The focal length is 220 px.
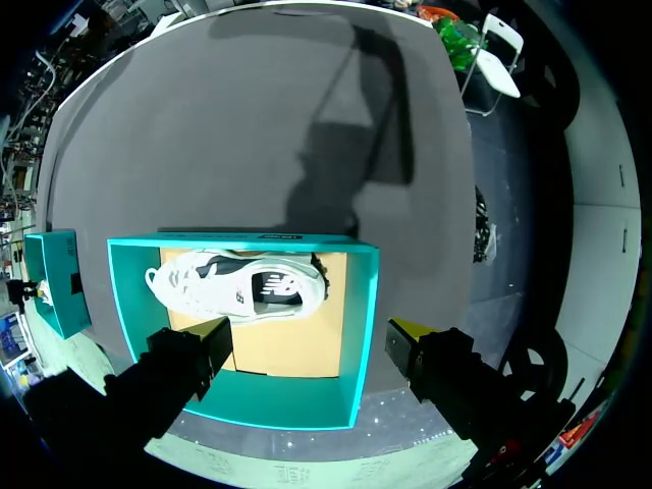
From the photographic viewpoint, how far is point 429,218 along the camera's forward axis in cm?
36.1

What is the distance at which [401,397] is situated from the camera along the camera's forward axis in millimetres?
1195

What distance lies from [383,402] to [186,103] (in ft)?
6.063

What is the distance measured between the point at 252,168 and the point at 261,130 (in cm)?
7.1

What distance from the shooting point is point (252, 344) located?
36.5 cm

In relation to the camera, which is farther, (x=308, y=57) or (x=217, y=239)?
(x=308, y=57)

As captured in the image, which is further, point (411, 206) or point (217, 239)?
point (411, 206)

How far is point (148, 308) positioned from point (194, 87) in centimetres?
45.3

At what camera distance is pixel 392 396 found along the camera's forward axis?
3.899 feet

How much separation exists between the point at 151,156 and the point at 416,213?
541mm

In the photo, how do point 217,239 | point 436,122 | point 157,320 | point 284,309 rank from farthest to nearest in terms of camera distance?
point 436,122, point 157,320, point 284,309, point 217,239

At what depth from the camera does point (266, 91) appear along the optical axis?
0.323 meters

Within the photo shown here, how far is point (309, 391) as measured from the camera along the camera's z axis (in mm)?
336

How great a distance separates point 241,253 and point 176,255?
0.147 metres

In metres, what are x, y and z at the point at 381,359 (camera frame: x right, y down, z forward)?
(0.132, 0.241, 0.386)

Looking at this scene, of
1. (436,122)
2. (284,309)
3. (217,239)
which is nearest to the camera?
(217,239)

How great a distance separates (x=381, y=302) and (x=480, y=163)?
1.397 meters

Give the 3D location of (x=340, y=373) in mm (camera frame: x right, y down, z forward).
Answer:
(44, 248, 353)

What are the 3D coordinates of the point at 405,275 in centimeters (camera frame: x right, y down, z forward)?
(16.2, 6.0, 37.0)

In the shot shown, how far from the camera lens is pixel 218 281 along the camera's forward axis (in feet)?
0.851

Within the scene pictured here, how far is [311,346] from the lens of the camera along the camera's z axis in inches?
14.57

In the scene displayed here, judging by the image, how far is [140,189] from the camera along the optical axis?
329 mm

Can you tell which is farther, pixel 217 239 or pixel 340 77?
pixel 340 77
